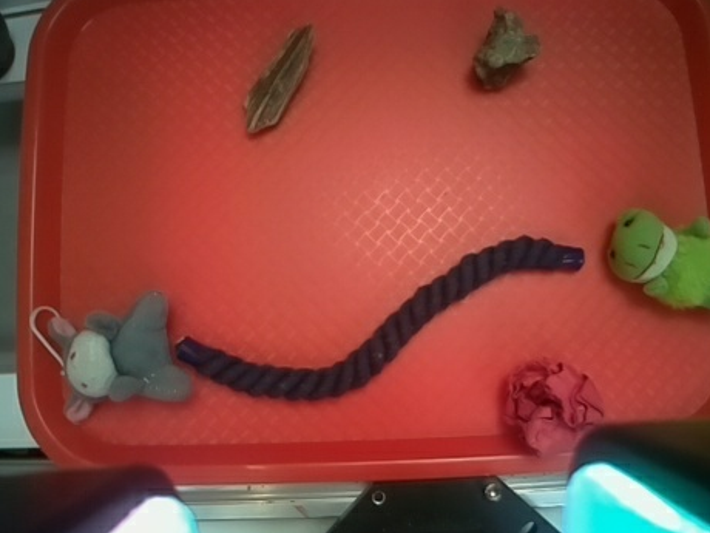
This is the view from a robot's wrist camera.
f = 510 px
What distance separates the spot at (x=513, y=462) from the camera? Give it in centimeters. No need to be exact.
It's roughly 24 cm from the lens.
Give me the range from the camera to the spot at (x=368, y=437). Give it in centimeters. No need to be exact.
26 cm or so.
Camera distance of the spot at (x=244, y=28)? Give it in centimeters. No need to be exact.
The spot at (x=244, y=28) sits about 29 cm away.
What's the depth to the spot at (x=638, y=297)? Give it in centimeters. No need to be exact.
I'd say 27 cm.
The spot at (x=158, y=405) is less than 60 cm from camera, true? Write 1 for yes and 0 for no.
1
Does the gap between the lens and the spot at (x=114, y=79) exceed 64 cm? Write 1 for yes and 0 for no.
0
